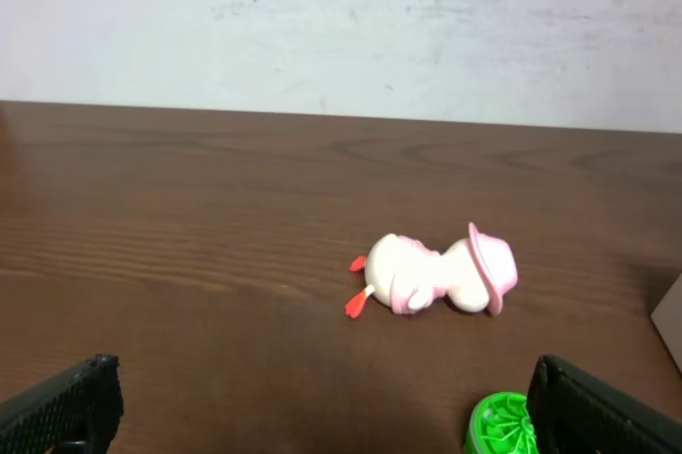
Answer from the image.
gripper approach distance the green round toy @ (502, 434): 7.9 centimeters
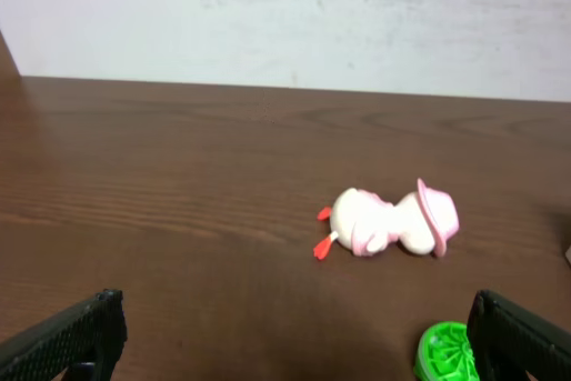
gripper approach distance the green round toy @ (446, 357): 7.9 centimeters
